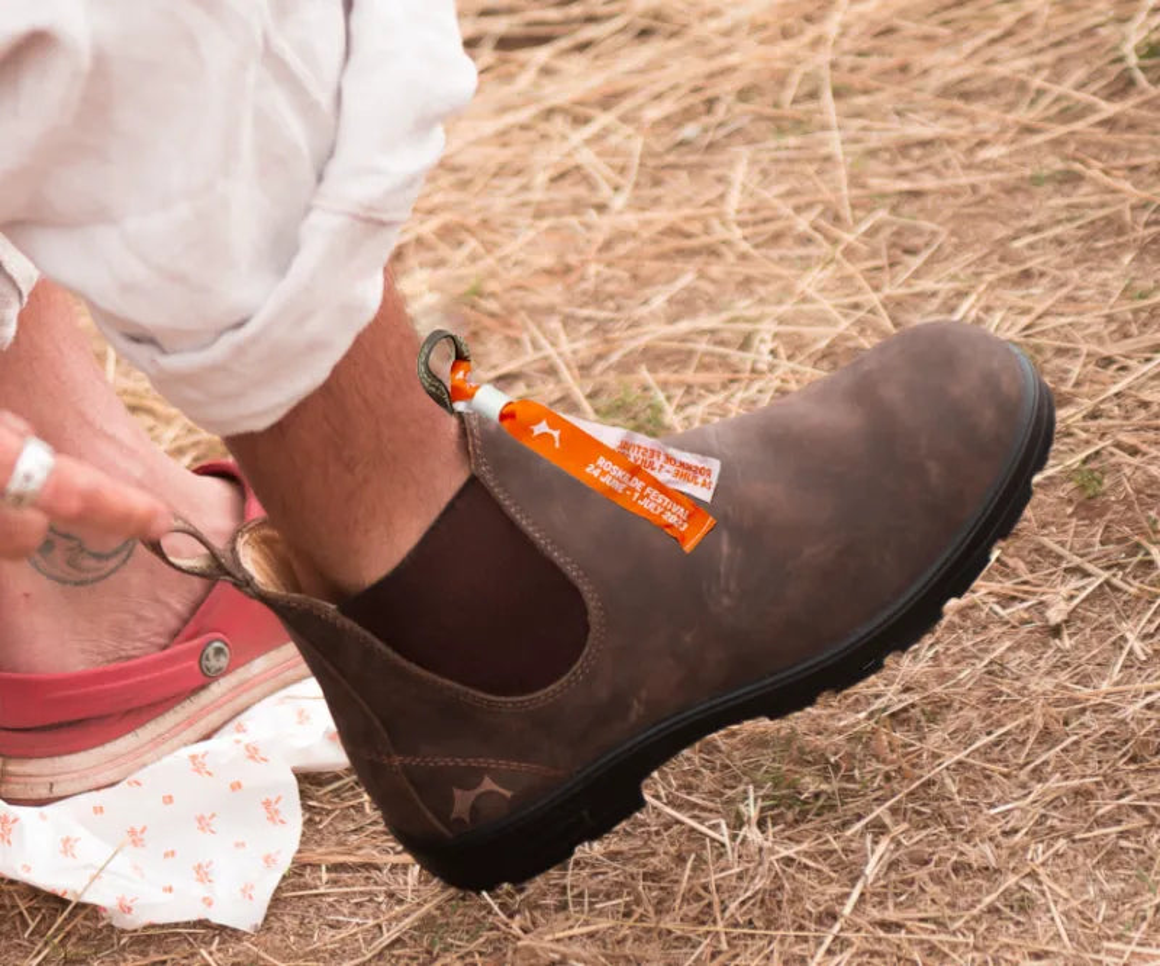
> What is the true length of the brown leather boot at <648, 625>, not its size in pixels?
(A) 15.5 centimetres
(B) 4.6 centimetres
(C) 28.2 centimetres
(D) 8.5 centimetres
C
> Can you tell how far the black rubber boot sole at <764, 696> is from the camera?
(A) 80.8 centimetres
(B) 126.4 centimetres
A
> If I'm looking through this camera, how far away is the brown leather boot at <648, 625>?
(A) 78.3 centimetres
(B) 132.1 centimetres
(C) 376.2 centimetres
(D) 222.9 centimetres
A
